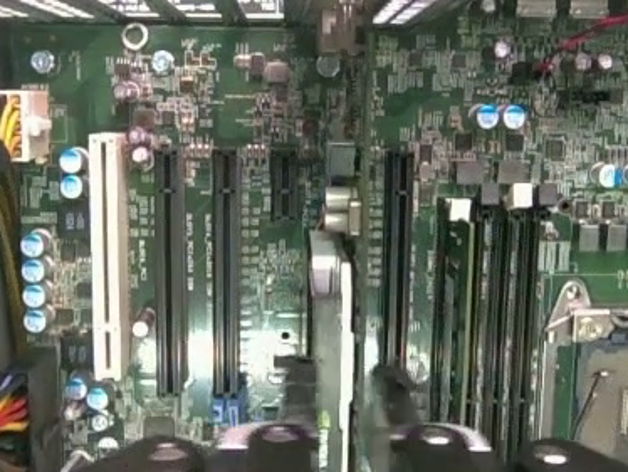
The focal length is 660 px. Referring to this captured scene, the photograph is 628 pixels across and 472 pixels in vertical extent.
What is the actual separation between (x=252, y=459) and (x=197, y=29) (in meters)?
0.166

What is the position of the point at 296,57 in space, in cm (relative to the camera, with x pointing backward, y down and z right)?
(-23.0, -6.3, -0.6)

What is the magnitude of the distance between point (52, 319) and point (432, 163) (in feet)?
0.488

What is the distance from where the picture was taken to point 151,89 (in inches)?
9.04

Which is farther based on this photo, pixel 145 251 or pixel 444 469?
pixel 145 251

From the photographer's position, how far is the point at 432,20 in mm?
228

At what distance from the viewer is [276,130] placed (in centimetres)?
23.4

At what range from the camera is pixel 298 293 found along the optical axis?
245 millimetres

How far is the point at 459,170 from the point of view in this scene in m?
0.234

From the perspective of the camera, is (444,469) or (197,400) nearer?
(444,469)

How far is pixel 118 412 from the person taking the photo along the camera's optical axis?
0.251 metres

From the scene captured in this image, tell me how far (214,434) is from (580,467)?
0.176 meters

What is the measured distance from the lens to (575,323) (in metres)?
0.246

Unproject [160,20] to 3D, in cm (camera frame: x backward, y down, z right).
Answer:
(-22.1, -7.4, -5.3)

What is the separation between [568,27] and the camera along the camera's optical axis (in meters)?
0.228

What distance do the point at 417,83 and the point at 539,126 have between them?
0.048m

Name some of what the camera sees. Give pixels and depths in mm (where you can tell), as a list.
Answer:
- gpu [333, 325]
- motherboard [452, 123]: 235 mm

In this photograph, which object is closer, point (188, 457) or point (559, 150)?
point (188, 457)
